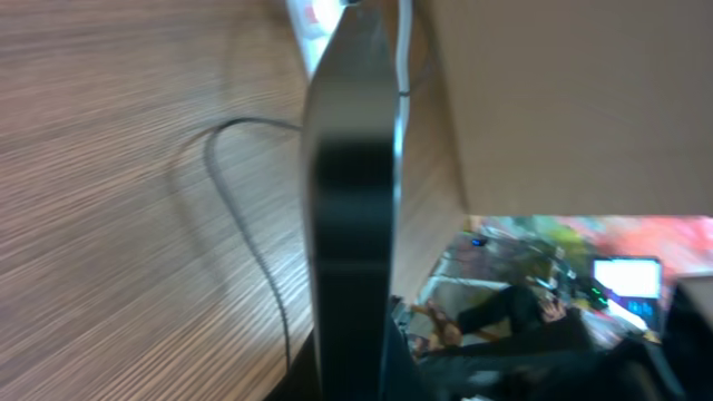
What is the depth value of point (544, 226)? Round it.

225 cm

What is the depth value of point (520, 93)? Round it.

69 cm

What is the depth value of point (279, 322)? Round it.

42 cm

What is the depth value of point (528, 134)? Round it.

72 cm

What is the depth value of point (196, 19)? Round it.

33 cm

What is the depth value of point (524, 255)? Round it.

228 cm

